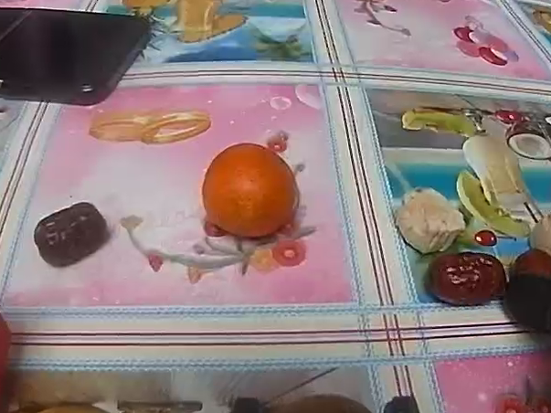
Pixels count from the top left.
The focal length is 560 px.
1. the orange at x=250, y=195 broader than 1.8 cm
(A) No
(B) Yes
B
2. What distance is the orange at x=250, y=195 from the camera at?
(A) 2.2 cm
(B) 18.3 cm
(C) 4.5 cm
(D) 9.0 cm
B
